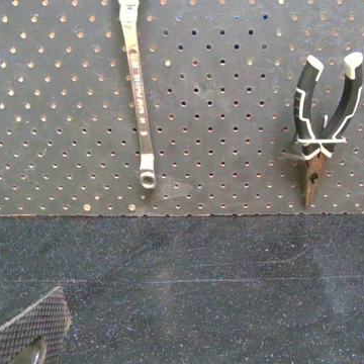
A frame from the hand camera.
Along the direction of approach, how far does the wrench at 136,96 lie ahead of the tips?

24.0 cm

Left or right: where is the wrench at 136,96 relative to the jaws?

left

